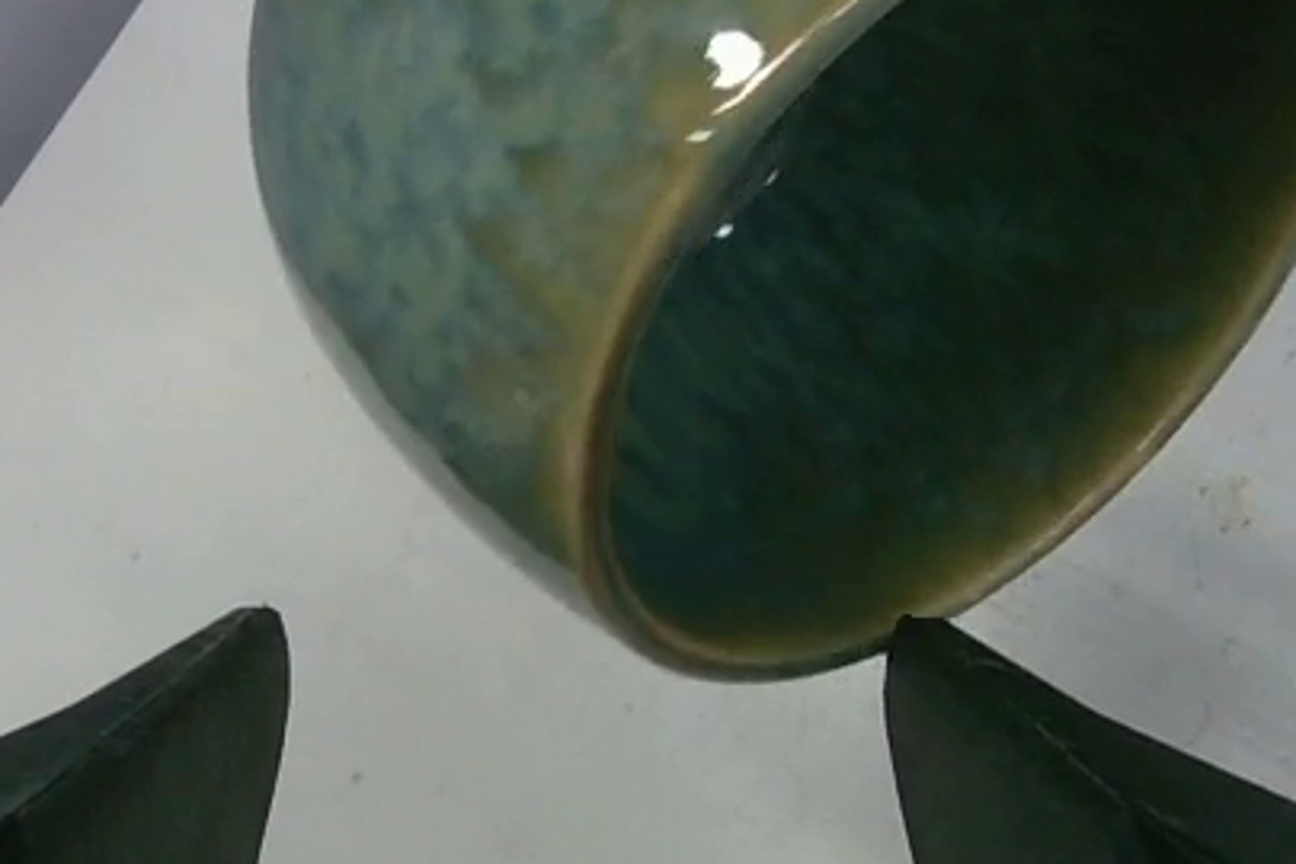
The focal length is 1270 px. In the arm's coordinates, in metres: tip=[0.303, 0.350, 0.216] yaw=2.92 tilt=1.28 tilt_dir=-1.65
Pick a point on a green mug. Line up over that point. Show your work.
Green mug: pixel (913, 49)
Spot straight below the gripper: (937, 833)
Gap right in the picture ~ 0.046 m
Gap up in the picture ~ 0.067 m
Picture right, in the arm's axes = (cos(yaw), sin(yaw)) = (cos(2.92), sin(2.92)) = (-0.976, 0.220)
Picture up, in the arm's axes = (-sin(yaw), cos(yaw)) = (-0.220, -0.976)
Move = gap right * picture right + gap up * picture up = 0.046 * (-0.976, 0.220) + 0.067 * (-0.220, -0.976) = (-0.060, -0.055) m
Goal = tip + move = (0.303, 0.350) + (-0.060, -0.055) = (0.243, 0.295) m
Distance to move = sqrt((-0.060)**2 + (-0.055)**2) = 0.081 m
Lined up before the move (within 0.02 m)? 0.081 >= 0.02, so no
